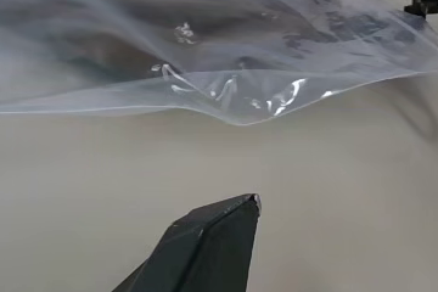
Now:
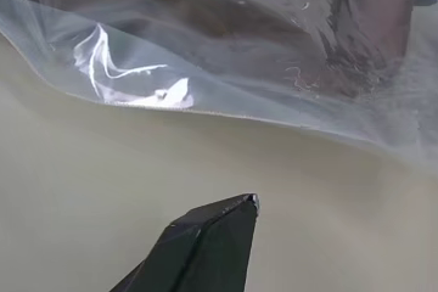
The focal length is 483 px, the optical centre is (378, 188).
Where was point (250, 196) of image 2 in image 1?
[251, 196]
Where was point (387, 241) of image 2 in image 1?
[376, 249]
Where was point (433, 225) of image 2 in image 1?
[419, 238]
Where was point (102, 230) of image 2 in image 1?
[138, 225]
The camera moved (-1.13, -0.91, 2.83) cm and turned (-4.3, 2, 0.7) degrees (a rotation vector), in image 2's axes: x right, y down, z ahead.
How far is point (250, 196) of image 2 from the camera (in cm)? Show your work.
Match in image 1: (251, 196)
Lens distortion: small
Corrected for the turn = (251, 196) rotated by (4.3, -2, -0.7) degrees = (232, 161)
Parallax in y = 161 - 196 = -35 px
Pixels from centre = 161 - 188 = -27 px
Depth = (focal length * move down - pixels from centre * move ahead) / parallax = (483 * (-0.91) - (-27) * 2.83) / (-35) = (-439.53 - (-76.41)) / (-35) = -363.12 / (-35) = 10.4 cm
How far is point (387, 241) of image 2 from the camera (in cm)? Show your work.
Match in image 1: (376, 249)
Lens distortion: small
Corrected for the turn = (376, 249) rotated by (4.3, -2, -0.7) degrees = (360, 213)
Parallax in y = 213 - 241 = -28 px
Pixels from centre = 213 - 188 = 25 px
Depth = (focal length * move down - pixels from centre * move ahead) / parallax = (483 * (-0.91) - 25 * 2.83) / (-28) = (-439.53 - 70.75) / (-28) = -510.28 / (-28) = 18.2 cm
